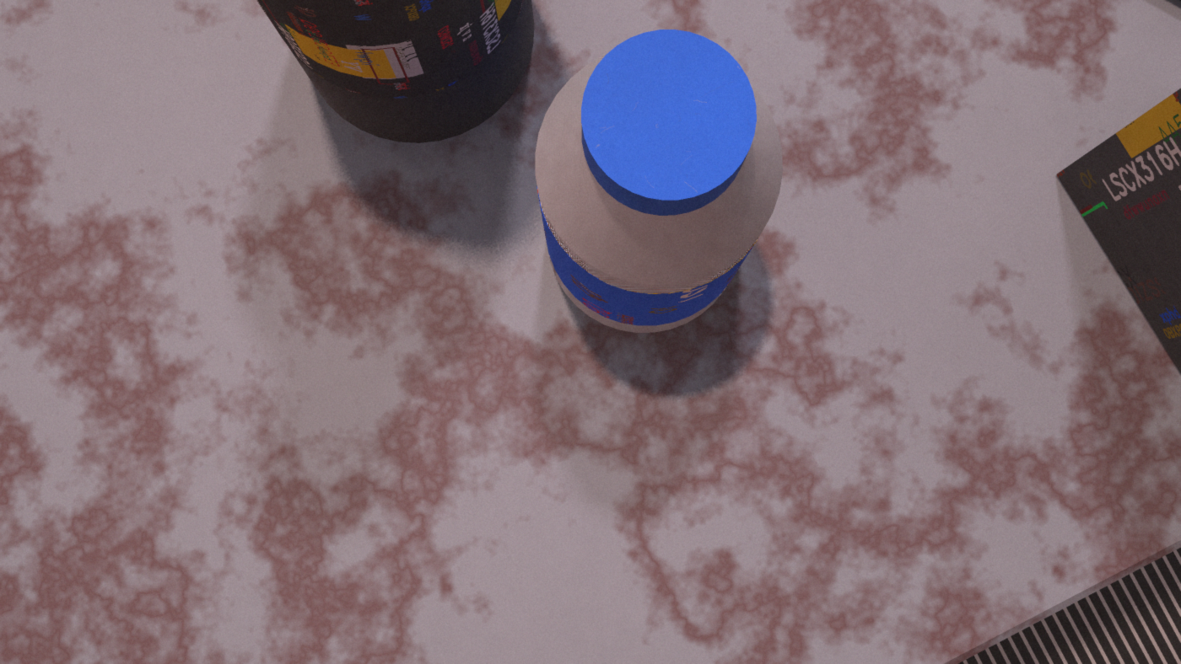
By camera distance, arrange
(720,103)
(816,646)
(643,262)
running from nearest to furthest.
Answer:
(720,103), (643,262), (816,646)

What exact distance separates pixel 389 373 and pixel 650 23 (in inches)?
4.39

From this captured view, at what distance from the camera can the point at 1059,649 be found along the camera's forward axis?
1035 mm

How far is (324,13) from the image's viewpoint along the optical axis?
259 millimetres

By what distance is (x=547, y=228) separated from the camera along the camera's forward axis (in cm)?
29.0

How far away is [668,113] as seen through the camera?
23.7cm

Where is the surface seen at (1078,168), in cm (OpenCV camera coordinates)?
(11.9, -4.0, 33.8)

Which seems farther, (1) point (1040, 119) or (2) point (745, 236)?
(1) point (1040, 119)

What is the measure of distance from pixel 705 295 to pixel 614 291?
2.6cm

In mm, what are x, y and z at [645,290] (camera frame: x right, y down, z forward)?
(11, -8, 276)

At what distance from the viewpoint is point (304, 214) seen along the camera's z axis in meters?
0.350

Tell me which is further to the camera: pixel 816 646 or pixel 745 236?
pixel 816 646

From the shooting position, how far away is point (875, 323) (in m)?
0.347

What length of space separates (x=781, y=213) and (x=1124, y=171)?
0.081 metres

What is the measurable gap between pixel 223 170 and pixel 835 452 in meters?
0.169

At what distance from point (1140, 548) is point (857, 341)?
85 millimetres

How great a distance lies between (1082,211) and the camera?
1.141ft

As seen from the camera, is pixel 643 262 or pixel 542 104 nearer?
pixel 643 262

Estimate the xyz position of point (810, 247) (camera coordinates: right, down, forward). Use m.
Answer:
(0.055, -0.021, 0.349)

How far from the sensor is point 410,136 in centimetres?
34.7

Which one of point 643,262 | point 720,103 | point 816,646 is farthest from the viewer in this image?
point 816,646

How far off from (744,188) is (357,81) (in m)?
0.096

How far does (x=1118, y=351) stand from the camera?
0.346 metres
